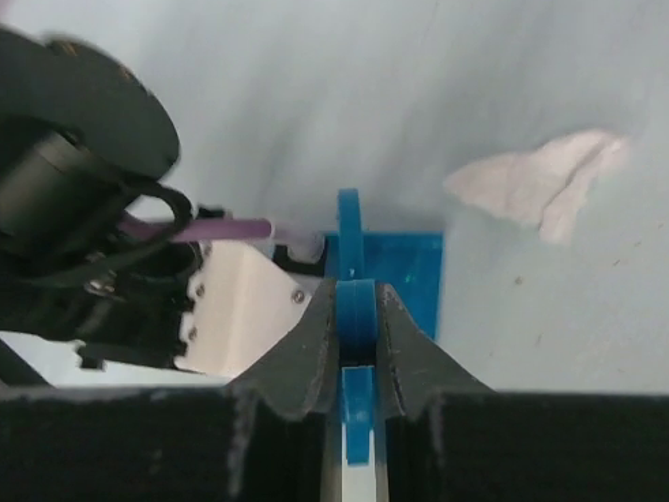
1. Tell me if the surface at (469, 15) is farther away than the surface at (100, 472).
Yes.
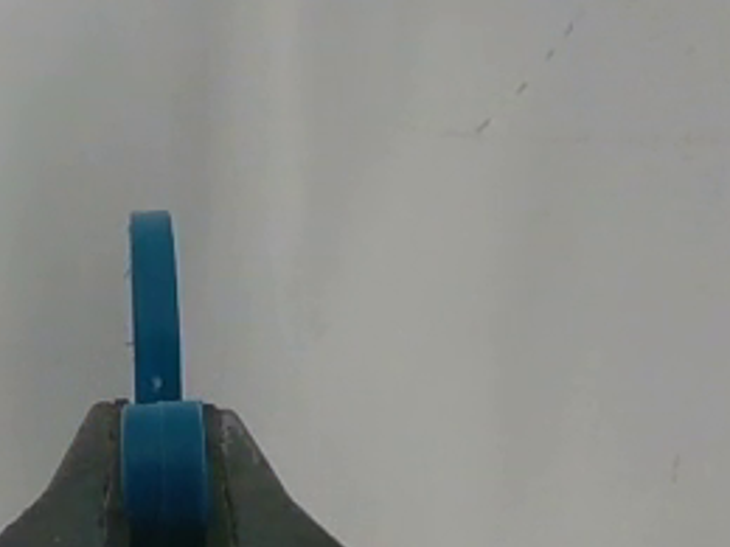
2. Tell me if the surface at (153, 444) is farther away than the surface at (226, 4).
No.
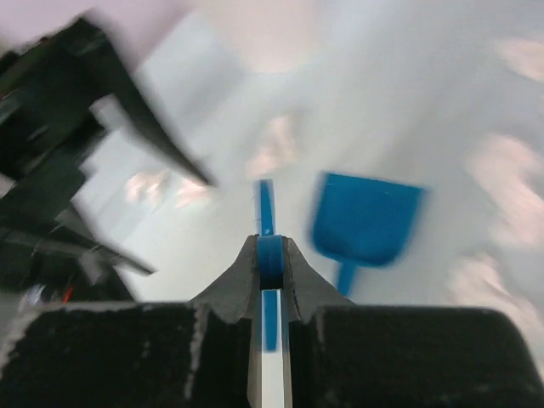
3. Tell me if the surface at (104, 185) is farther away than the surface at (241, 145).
Yes.
